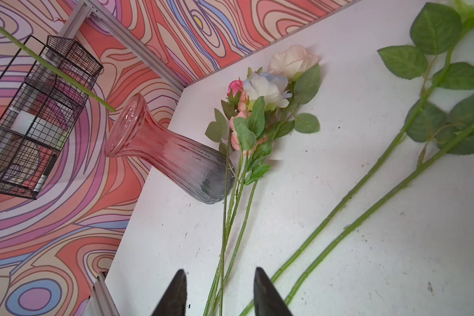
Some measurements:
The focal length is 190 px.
Operator: Would pushing the pink vase toward the tall cream-white rose at (294,60) send it rightward in this image?
Robot: yes
Operator: If someone named the wrong side of the tall cream-white rose at (294,60) for the pink vase from the camera's view, which side would a correction say: left or right?
Robot: left
